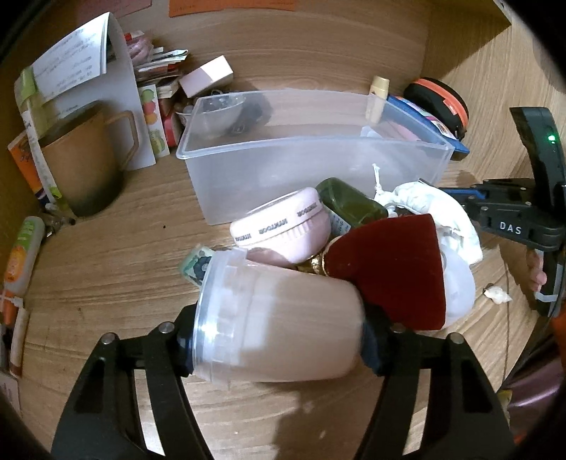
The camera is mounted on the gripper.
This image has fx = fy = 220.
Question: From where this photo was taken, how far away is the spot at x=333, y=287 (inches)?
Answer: 3.7 in

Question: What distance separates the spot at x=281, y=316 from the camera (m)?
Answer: 0.078 m

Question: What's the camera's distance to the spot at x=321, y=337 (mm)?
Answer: 76 mm

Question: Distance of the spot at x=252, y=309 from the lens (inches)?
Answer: 3.0 in

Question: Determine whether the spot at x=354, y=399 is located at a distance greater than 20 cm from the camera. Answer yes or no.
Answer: no

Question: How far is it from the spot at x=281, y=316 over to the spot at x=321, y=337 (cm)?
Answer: 1.8 cm

